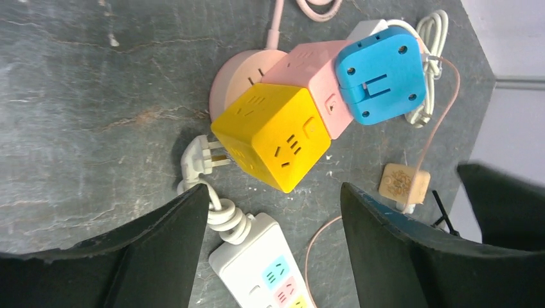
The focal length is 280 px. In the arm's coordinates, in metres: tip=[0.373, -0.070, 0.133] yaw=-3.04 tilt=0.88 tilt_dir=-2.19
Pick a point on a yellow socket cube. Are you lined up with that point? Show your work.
Yellow socket cube: pixel (269, 129)
Going straight down, the gripper lands at: (195, 152)
Offset right in the image ≈ 0.024 m
Offset up in the image ≈ 0.026 m
Image right, in the arm's axes = (cos(yaw), sin(yaw)) = (cos(-3.04), sin(-3.04)) = (-0.995, -0.101)
Image up, in the arm's axes = (-sin(yaw), cos(yaw)) = (0.101, -0.995)
Move = offset right × image right + offset up × image up = 0.024 × (-0.995, -0.101) + 0.026 × (0.101, -0.995) = (-0.021, -0.028) m
Goal = tip + move = (0.373, -0.070) + (-0.021, -0.028) = (0.352, -0.098) m
Length of the move = √((-0.021)² + (-0.028)²) = 0.035 m
Lined up (within 0.02 m)? 0.035 ≥ 0.02, so no
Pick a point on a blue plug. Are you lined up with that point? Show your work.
Blue plug: pixel (379, 73)
Going straight down, the gripper lands at: (195, 152)
Offset right in the image ≈ 0.101 m
Offset up in the image ≈ 0.061 m
Image right, in the arm's axes = (cos(yaw), sin(yaw)) = (cos(-3.04), sin(-3.04)) = (-0.995, -0.101)
Image up, in the arm's axes = (-sin(yaw), cos(yaw)) = (0.101, -0.995)
Move = offset right × image right + offset up × image up = 0.101 × (-0.995, -0.101) + 0.061 × (0.101, -0.995) = (-0.094, -0.071) m
Goal = tip + move = (0.373, -0.070) + (-0.094, -0.071) = (0.279, -0.141) m
Length of the move = √((-0.094)² + (-0.071)²) = 0.118 m
Lined up (within 0.02 m)? 0.118 ≥ 0.02, so no
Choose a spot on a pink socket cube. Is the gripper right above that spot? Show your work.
Pink socket cube: pixel (305, 68)
Going straight down, the gripper lands at: (195, 152)
Offset right in the image ≈ 0.070 m
Offset up in the image ≈ 0.065 m
Image right, in the arm's axes = (cos(yaw), sin(yaw)) = (cos(-3.04), sin(-3.04)) = (-0.995, -0.101)
Image up, in the arm's axes = (-sin(yaw), cos(yaw)) = (0.101, -0.995)
Move = offset right × image right + offset up × image up = 0.070 × (-0.995, -0.101) + 0.065 × (0.101, -0.995) = (-0.063, -0.072) m
Goal = tip + move = (0.373, -0.070) + (-0.063, -0.072) = (0.310, -0.142) m
Length of the move = √((-0.063)² + (-0.072)²) = 0.096 m
Lined up (within 0.02 m)? 0.096 ≥ 0.02, so no
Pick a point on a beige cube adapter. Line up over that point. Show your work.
Beige cube adapter: pixel (398, 173)
Going straight down, the gripper lands at: (195, 152)
Offset right in the image ≈ 0.332 m
Offset up in the image ≈ -0.090 m
Image right, in the arm's axes = (cos(yaw), sin(yaw)) = (cos(-3.04), sin(-3.04)) = (-0.995, -0.101)
Image up, in the arm's axes = (-sin(yaw), cos(yaw)) = (0.101, -0.995)
Move = offset right × image right + offset up × image up = 0.332 × (-0.995, -0.101) + (-0.090) × (0.101, -0.995) = (-0.339, 0.056) m
Goal = tip + move = (0.373, -0.070) + (-0.339, 0.056) = (0.034, -0.014) m
Length of the move = √((-0.339)² + 0.056²) = 0.344 m
Lined up before moving (within 0.02 m)? 0.344 ≥ 0.02, so no
